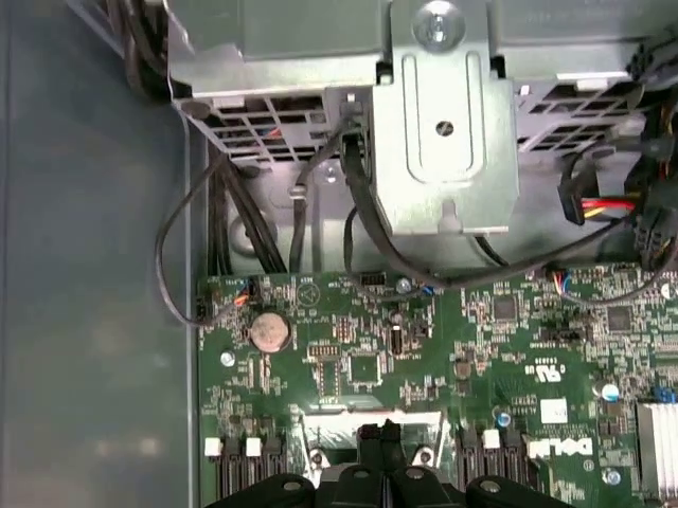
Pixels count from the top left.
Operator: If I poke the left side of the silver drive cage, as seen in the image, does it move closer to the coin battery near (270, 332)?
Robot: no
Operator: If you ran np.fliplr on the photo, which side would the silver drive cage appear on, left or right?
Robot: left
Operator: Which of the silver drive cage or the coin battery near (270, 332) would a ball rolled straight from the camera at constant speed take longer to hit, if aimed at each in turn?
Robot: the coin battery
